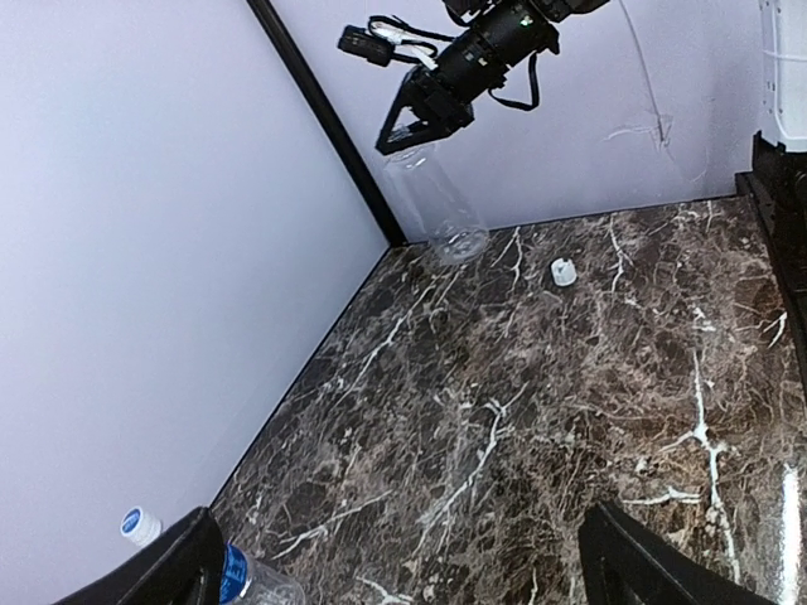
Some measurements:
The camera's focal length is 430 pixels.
(1) How far is the white cap at 141,528 laterally from where the fingertips are (cm)? A rough figure will do. Reply in plain English.
Solution: 20 cm left to line up with the white cap at 141,528.
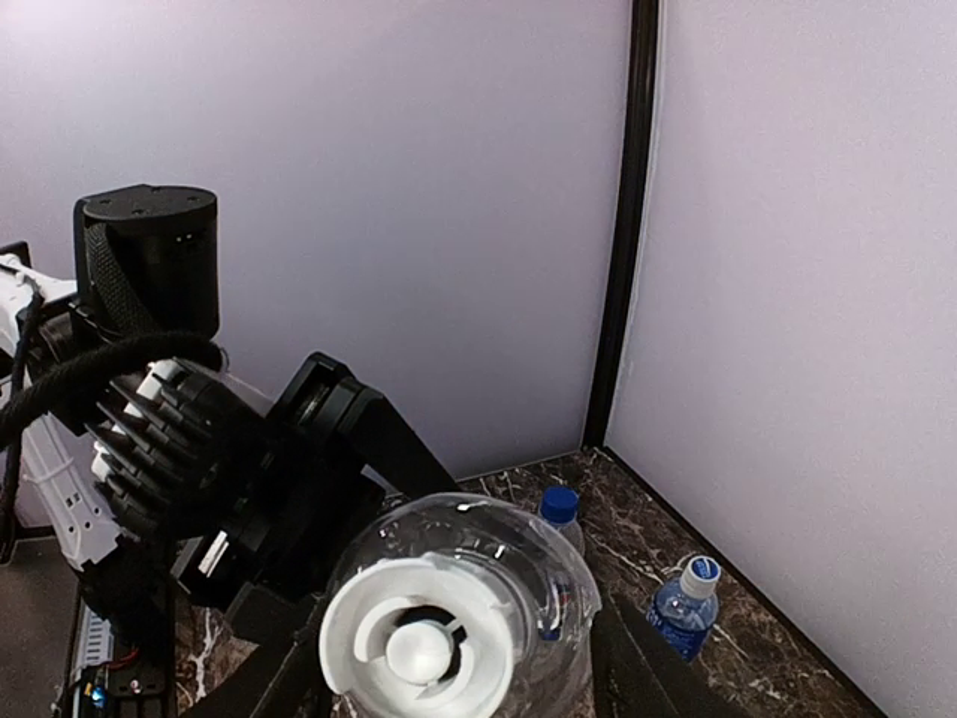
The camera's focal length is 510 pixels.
(2) How far is the white cap at 703,572 laterally from where the fingertips are (cm)? A rough figure will do. Reply in plain English.
Solution: 19 cm right to line up with the white cap at 703,572.
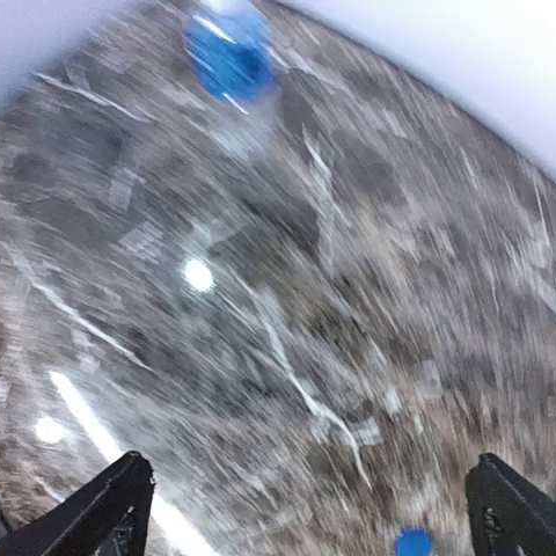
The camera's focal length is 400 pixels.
(3) How far is the blue cap at 415,541 laterally from where the fingertips are (cm)? A rough figure will do. Reply in plain English.
Solution: 9 cm right to line up with the blue cap at 415,541.
